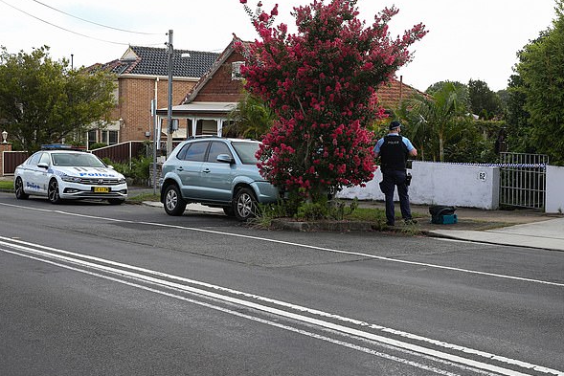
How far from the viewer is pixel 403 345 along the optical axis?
599cm

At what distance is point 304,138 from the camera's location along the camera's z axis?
1495 centimetres

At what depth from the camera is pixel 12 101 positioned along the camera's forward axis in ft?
110

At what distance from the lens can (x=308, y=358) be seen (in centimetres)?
563

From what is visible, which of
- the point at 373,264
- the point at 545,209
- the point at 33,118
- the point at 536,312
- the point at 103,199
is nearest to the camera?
the point at 536,312

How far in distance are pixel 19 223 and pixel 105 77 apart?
2203 centimetres

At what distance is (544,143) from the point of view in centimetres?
1833

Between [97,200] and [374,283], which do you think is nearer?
[374,283]

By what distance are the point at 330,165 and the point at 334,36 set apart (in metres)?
2.37

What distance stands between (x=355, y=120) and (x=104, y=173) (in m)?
9.29

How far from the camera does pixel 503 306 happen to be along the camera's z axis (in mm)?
7608

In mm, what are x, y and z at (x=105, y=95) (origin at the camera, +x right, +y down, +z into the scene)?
(-7844, -4135, 35548)

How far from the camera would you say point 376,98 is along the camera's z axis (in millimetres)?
15461

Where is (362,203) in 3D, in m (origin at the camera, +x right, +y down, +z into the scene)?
(2.17, 0.41, 21.52)

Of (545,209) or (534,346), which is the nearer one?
(534,346)

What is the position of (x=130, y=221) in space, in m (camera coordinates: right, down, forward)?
(-3.06, 0.68, 16.16)

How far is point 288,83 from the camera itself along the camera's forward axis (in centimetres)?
1466

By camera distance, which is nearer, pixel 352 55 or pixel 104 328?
pixel 104 328

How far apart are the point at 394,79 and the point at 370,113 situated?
2.64 ft

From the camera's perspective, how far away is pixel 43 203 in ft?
73.0

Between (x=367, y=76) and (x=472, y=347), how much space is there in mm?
9237

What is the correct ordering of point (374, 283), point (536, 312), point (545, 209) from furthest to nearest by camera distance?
point (545, 209)
point (374, 283)
point (536, 312)

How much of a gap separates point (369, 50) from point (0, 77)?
22.4 meters
